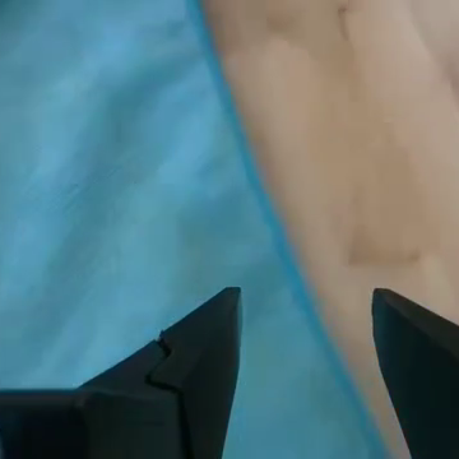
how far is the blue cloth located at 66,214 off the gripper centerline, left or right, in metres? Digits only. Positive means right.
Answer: -0.087
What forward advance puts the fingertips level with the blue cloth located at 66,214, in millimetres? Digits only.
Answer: 52
